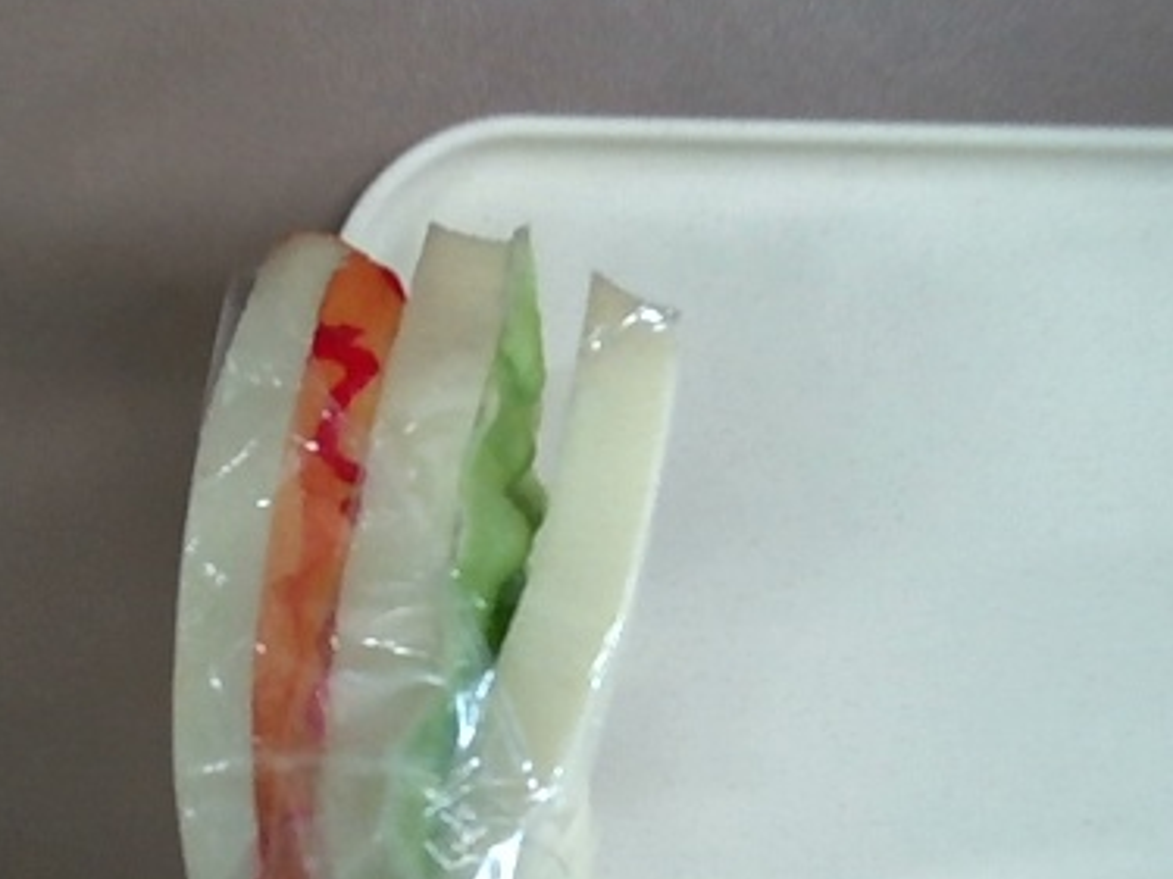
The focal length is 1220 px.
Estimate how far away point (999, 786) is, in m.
0.26
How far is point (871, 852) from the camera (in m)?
0.27
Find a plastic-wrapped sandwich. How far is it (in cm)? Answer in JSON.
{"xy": [401, 605], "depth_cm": 12.7}
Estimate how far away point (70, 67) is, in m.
0.21
